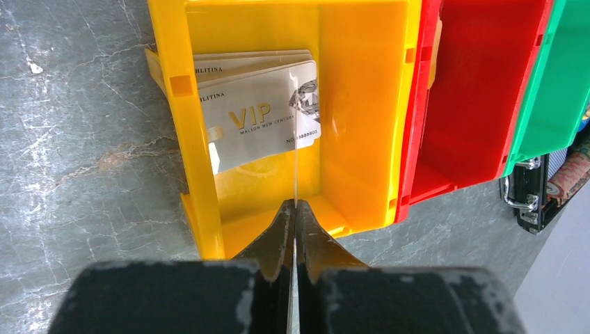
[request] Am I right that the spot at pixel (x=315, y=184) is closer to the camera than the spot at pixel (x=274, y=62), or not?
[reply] nope
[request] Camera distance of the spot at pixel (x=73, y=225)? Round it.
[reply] 18 cm
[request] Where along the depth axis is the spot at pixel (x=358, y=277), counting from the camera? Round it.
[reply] 3 cm
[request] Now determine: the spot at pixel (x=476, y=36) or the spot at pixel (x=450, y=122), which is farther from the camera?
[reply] the spot at pixel (x=450, y=122)
